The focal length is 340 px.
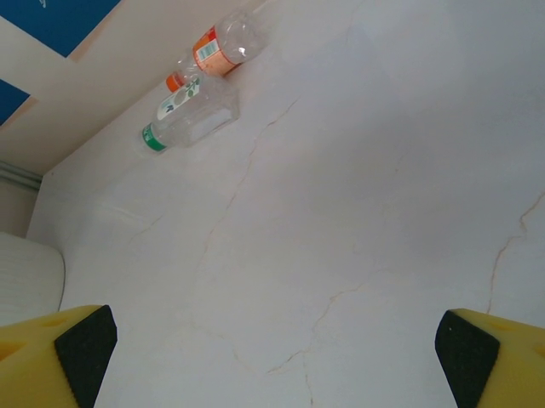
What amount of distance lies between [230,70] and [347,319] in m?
0.37

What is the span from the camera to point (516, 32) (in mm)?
255

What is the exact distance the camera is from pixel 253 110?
412 millimetres

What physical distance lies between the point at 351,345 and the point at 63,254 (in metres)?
0.55

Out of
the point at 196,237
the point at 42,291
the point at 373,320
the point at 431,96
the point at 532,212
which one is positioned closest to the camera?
the point at 532,212

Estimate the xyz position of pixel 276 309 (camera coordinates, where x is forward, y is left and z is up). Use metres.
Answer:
(0.294, -0.005, -0.093)

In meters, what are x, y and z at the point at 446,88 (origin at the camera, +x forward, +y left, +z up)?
(0.273, -0.145, 0.095)

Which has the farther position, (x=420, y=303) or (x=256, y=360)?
(x=256, y=360)

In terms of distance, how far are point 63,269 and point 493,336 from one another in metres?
0.63

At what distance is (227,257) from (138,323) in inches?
5.94

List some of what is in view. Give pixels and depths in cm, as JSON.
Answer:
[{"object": "orange-labelled bottle", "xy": [220, 47], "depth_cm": 42.3}, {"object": "green-capped bottle", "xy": [190, 115], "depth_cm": 41.5}]

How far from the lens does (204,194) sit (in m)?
0.41

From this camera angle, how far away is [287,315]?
286mm

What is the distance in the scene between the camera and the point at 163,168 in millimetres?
489

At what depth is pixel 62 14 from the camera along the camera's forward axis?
1.597 feet

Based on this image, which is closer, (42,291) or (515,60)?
(515,60)

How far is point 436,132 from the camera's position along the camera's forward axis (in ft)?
0.87

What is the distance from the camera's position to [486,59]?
262 millimetres
